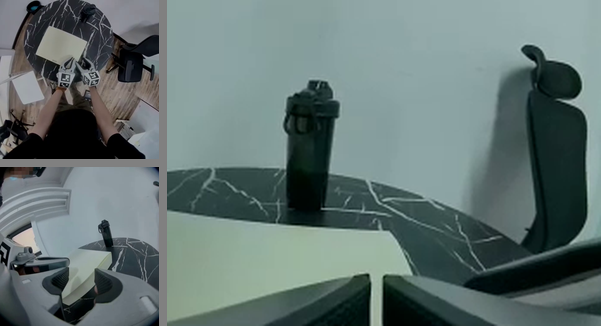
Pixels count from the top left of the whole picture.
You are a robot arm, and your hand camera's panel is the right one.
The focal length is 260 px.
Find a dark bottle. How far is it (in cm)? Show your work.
Position in the image: (308, 146)
Edges: (287, 142), (330, 149)
Span in pixels = sqrt((330 - 287)**2 + (149 - 142)**2) = 44 px
Physical span ~ 6.6 cm
Depth = focal length * physical span / span in pixels = 260 * 6.6 / 44 = 39.0 cm
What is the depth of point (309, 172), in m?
0.401
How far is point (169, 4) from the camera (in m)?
0.596
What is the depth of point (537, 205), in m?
0.647
